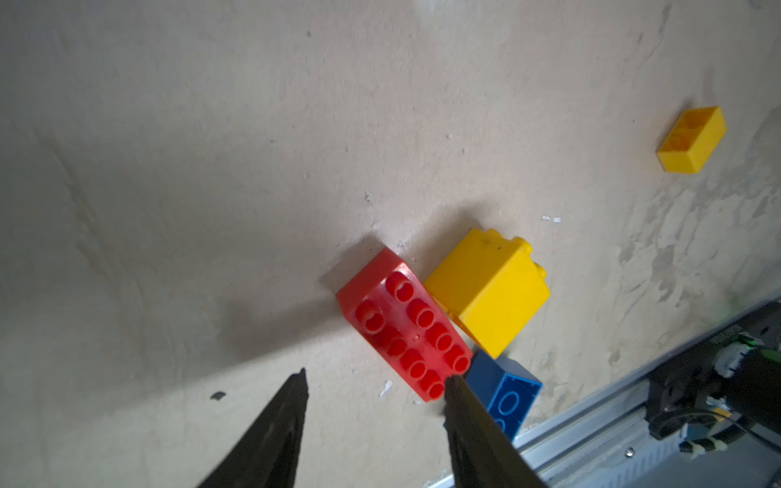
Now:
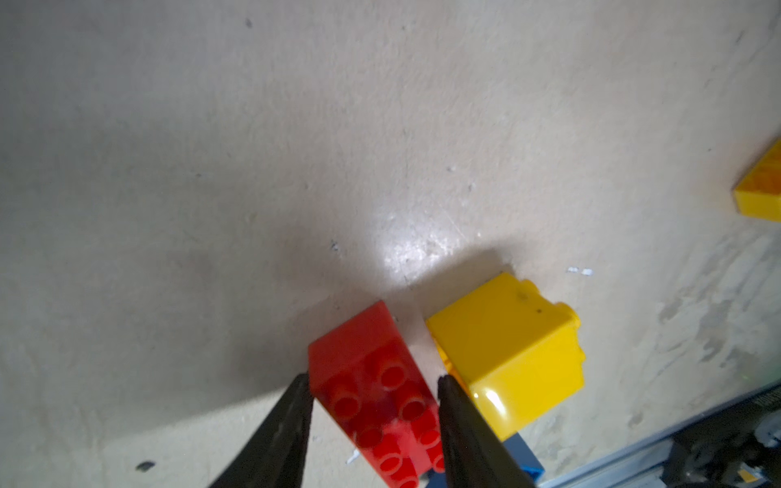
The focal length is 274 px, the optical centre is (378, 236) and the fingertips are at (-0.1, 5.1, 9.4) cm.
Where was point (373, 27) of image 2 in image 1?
[390, 35]
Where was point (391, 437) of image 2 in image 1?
[413, 347]
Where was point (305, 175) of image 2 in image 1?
[346, 142]
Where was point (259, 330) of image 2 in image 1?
[311, 268]
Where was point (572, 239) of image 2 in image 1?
[542, 192]
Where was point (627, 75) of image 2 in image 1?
[566, 66]
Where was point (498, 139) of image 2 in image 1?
[480, 114]
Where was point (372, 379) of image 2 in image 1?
[391, 298]
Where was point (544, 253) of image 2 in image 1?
[522, 204]
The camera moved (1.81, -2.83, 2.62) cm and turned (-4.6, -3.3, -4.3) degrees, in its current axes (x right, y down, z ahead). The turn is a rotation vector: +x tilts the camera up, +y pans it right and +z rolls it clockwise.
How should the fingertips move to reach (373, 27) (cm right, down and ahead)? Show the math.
Same point in image 1: (390, 35)
Lens distortion: small
Corrected for the turn = (390, 35) rotated by (4.6, 3.3, 4.3) degrees = (424, 0)
Disparity in x = 424 - 373 = 51 px
Pixels from centre = 424 - 378 = 46 px
Depth = (focal length * move right - pixels from centre * move ahead) / disparity = (274 * 1.81 - 46 * 2.62) / 51 = (495.94 - 120.52) / 51 = 375.42 / 51 = 7.4 cm
Right of the camera: about -0.1 cm
Down from the camera: about -5.2 cm
From the fingertips = (right, down, depth) - fingertips = (-0.1, -5.2, 7.4) - (-0.1, 5.1, 9.4) = (0.0, -10.3, -2.0) cm
Is that point where the fingertips would close? no
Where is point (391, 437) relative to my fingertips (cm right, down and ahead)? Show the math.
Same point in image 1: (413, 347)
Lens distortion: small
Corrected for the turn = (413, 347) rotated by (4.6, 3.3, 4.3) degrees = (420, 326)
Disparity in y = 326 - 437 = -111 px
Pixels from centre = 326 - 236 = 90 px
Depth = (focal length * move down - pixels from centre * move ahead) / disparity = (274 * (-2.83) - 90 * 2.62) / (-111) = (-775.42 - 235.8) / (-111) = -1011.22 / (-111) = 9.1 cm
Right of the camera: about 0.4 cm
Down from the camera: about 6.2 cm
From the fingertips = (right, down, depth) - fingertips = (0.4, 6.2, 9.1) - (-0.1, 5.1, 9.4) = (0.5, 1.1, -0.3) cm
Is that point where the fingertips would close? yes
